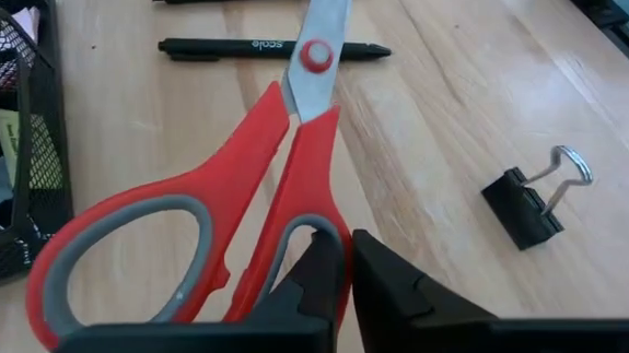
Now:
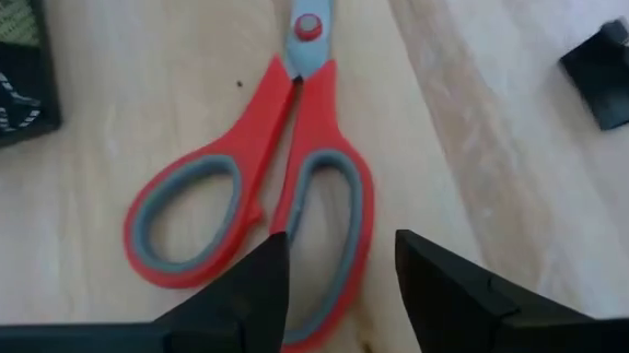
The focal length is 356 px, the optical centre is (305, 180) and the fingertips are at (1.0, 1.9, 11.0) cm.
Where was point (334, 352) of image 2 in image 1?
out of view
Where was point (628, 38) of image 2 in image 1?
[524, 182]
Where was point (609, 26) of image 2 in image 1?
[510, 172]
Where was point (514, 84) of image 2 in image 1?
[449, 212]
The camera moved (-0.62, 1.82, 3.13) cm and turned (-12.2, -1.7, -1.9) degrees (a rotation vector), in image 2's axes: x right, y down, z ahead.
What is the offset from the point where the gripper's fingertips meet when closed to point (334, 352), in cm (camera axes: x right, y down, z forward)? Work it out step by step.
In image 1: out of view, so can't triangulate
Depth ≈ 10.8 cm
Right of the camera = (x − centre x) × depth / focal length = (334 − 305) × 10.8 / 356 = 0.9 cm
Down from the camera = (y − centre y) × depth / focal length = (352 − 180) × 10.8 / 356 = 5.2 cm
Offset = (right, down, depth) − fingertips = (0.9, 5.2, 10.8) − (1.0, 1.9, 11.0) = (-0.1, 3.3, -0.2) cm
Between the fingers? no
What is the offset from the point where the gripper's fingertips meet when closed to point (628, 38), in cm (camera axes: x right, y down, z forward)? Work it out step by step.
In image 1: (524, 182)
Lens distortion: small
With the camera's turn undone = (524, 182) rotated by (12.2, 1.7, 1.9) degrees = (545, 112)
Shift in x = 545 − 628 = -83 px
Pixels from centre = 545 − 305 = 240 px
Depth = (focal length × move right − pixels from centre × move ahead) / shift = (356 × (-0.62) − 240 × 3.13) / (-83) = (-220.72 − 751.2) / (-83) = -971.92 / (-83) = 11.7 cm
Right of the camera = (x − centre x) × depth / focal length = (628 − 305) × 11.7 / 356 = 10.6 cm
Down from the camera = (y − centre y) × depth / focal length = (38 − 180) × 11.7 / 356 = -4.7 cm
Offset = (right, down, depth) − fingertips = (10.6, -4.7, 11.7) − (1.0, 1.9, 11.0) = (9.6, -6.6, 0.7) cm
Between the fingers? no
